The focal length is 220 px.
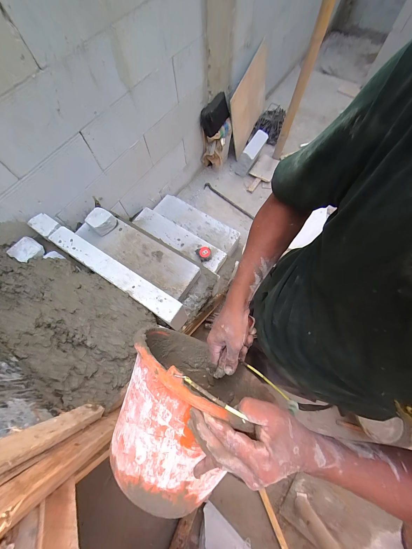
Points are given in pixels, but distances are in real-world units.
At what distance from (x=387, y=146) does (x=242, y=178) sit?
1726 mm

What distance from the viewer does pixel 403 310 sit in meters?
0.204

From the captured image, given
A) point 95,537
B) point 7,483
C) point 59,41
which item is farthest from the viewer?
point 95,537

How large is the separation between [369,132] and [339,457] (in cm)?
36.6

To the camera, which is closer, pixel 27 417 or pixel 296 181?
pixel 296 181

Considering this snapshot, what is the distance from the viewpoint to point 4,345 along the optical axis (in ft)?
2.035

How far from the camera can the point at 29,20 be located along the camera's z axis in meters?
0.641

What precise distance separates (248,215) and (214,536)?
6.167 feet

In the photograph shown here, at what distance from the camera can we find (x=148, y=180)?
1468mm

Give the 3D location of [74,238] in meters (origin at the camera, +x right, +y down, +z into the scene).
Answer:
(-0.530, -0.144, 0.874)

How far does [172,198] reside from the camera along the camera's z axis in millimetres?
1571

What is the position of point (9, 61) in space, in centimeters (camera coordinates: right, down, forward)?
(-60.2, -65.2, 66.6)

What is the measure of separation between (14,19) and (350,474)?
4.205ft

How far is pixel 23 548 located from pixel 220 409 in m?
0.317

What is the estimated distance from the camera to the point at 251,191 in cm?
176.5

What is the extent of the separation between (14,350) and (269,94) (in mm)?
2815

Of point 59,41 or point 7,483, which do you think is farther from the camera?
point 59,41

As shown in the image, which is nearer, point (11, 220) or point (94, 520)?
point (11, 220)

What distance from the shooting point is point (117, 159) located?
1174mm

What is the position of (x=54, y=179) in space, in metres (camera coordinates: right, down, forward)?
(-0.668, -0.420, 0.959)

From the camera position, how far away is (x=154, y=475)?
0.299 m

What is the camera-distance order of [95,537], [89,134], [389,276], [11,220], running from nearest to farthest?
[389,276], [11,220], [89,134], [95,537]

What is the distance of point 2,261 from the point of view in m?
0.862
